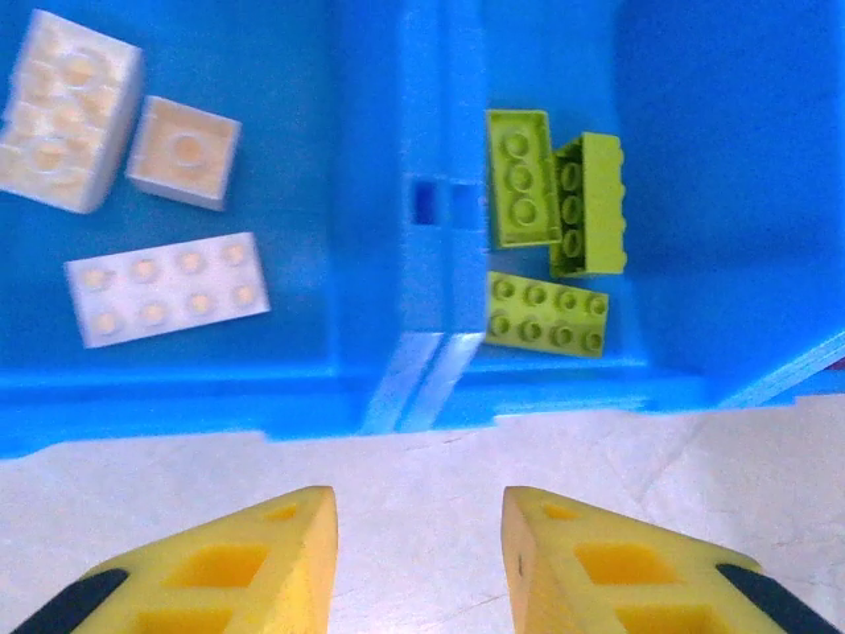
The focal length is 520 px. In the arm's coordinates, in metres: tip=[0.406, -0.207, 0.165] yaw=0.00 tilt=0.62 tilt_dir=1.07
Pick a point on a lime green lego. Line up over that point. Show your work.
Lime green lego: at (532, 313)
Going straight down, the gripper lands at: (334, 445)
Gap right in the image ≈ 0.094 m
Gap up in the image ≈ 0.049 m
Image right, in the arm's axes = (cos(yaw), sin(yaw)) = (cos(0.00), sin(0.00)) = (1.000, 0.000)
Image up, in the arm's axes = (-sin(yaw), cos(yaw)) = (0.000, 1.000)
Move = gap right · image right + gap up · image up = 0.094 · (1.000, 0.000) + 0.049 · (0.000, 1.000) = (0.094, 0.049) m
New position = tip + move = (0.406, -0.207) + (0.094, 0.049) = (0.500, -0.158) m
Distance to move = √(0.094² + 0.049²) = 0.106 m
Lined up to begin with (within 0.02 m)? 0.106 ≥ 0.02, so no
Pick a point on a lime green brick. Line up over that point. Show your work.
Lime green brick: at (588, 164)
Going straight down, the gripper lands at: (334, 445)
Gap right in the image ≈ 0.115 m
Gap up in the image ≈ 0.116 m
Image right, in the arm's axes = (cos(yaw), sin(yaw)) = (cos(0.00), sin(0.00)) = (1.000, 0.000)
Image up, in the arm's axes = (-sin(yaw), cos(yaw)) = (0.000, 1.000)
Move = gap right · image right + gap up · image up = 0.115 · (1.000, 0.000) + 0.116 · (0.000, 1.000) = (0.115, 0.116) m
New position = tip + move = (0.406, -0.207) + (0.115, 0.116) = (0.521, -0.091) m
Distance to move = √(0.115² + 0.116²) = 0.163 m
Lined up to begin with (within 0.02 m)? 0.163 ≥ 0.02, so no
